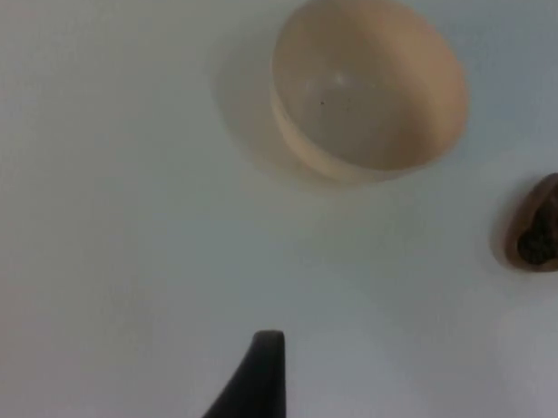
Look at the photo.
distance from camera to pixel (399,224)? It's about 43.0cm away.
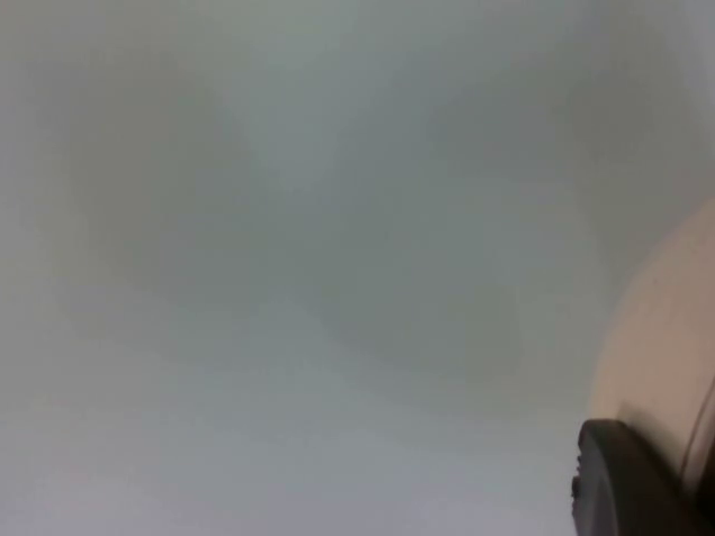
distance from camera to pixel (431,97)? It's about 23.4cm away.
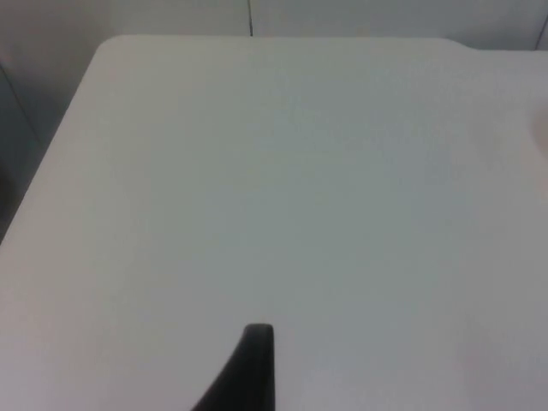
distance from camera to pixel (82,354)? It's about 44.3cm away.
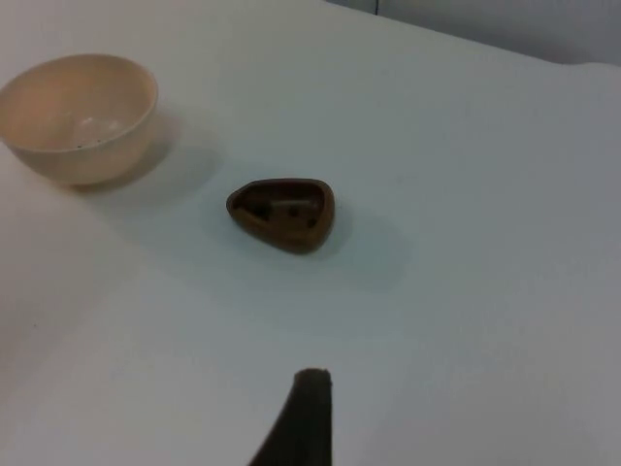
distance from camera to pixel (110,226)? It's about 52.3cm away.
